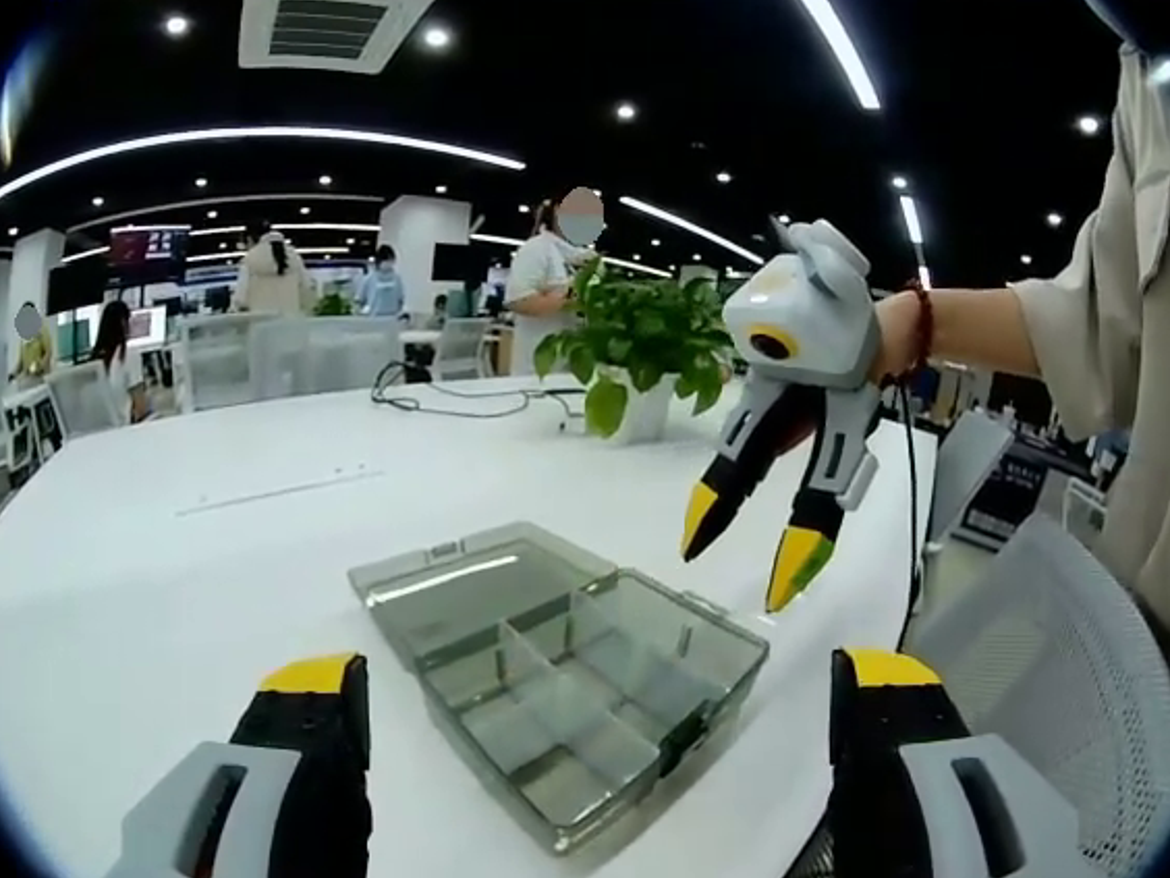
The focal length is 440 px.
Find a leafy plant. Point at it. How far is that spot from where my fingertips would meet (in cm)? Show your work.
Where the fingertips would meet: at (608, 670), depth ≈ 11.6 cm
Leafy plant: at (652, 331), depth ≈ 66.0 cm
Ahead = object depth - fingertip depth = 66.0 - 11.6 = 54.4 cm
Right of the fingertips ≈ 8.5 cm
Down from the fingertips ≈ -26.9 cm
Total distance = √(ahead² + right² + down²) = √(54.4² + 8.5² + (-26.9)²) = 61.3 cm
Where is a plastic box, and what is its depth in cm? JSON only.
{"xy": [559, 710], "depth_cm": 20.3}
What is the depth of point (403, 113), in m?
2.747
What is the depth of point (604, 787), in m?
0.173
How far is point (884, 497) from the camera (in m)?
0.619
